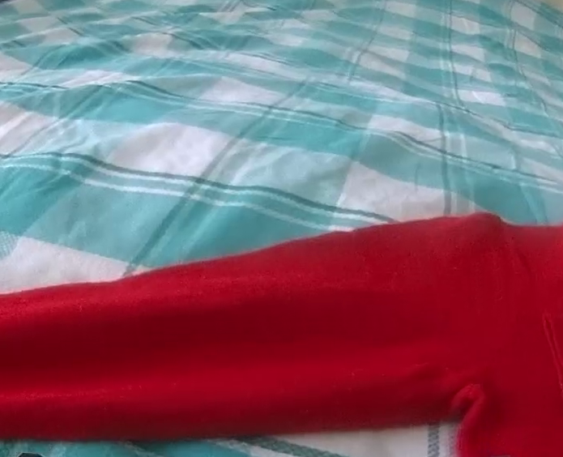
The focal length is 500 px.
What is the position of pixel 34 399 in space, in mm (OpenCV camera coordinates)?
(-97, 64, 171)

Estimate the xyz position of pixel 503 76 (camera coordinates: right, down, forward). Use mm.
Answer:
(437, -317, 901)

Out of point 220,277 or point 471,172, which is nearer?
point 220,277

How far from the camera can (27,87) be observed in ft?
1.57

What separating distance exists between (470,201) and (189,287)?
9.40 inches

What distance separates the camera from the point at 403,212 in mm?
328

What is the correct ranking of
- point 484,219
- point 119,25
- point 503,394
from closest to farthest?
point 503,394 → point 484,219 → point 119,25

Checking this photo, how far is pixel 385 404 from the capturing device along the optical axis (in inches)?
7.91

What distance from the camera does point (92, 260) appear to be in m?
0.26

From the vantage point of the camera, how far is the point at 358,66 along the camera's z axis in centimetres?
72.9

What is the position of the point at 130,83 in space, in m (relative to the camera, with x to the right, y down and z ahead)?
(-0.150, -0.152, 0.482)

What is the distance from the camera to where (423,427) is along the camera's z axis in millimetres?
203

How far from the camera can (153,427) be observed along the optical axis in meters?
0.18

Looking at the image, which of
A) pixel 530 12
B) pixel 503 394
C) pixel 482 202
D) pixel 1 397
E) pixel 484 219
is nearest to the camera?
pixel 1 397

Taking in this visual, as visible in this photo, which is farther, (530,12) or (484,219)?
(530,12)

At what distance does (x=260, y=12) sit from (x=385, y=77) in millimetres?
419

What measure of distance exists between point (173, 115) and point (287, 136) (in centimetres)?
10.1

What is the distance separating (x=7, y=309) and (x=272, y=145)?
241 millimetres

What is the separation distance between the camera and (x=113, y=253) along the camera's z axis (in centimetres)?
26.3

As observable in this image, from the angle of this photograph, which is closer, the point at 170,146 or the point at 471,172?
the point at 170,146

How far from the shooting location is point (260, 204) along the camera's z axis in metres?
0.31

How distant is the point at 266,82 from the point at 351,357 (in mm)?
412

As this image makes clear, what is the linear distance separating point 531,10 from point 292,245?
131.8 cm
